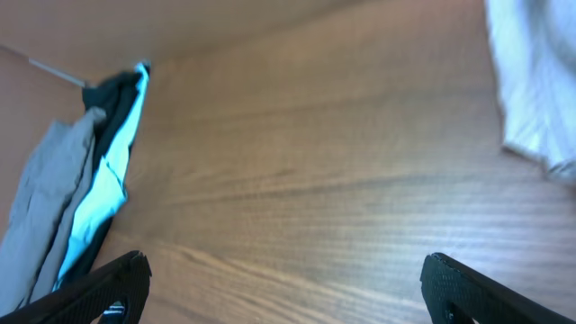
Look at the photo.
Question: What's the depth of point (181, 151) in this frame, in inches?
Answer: About 19.9 in.

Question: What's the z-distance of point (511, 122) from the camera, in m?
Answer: Approximately 0.251 m.

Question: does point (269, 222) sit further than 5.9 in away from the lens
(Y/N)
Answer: Y.

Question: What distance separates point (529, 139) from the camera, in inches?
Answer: 9.5 in, roughly.

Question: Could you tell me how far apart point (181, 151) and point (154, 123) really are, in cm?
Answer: Around 12.8 cm, point to point.

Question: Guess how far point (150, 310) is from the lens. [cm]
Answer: Roughly 41.4 cm from the viewpoint.

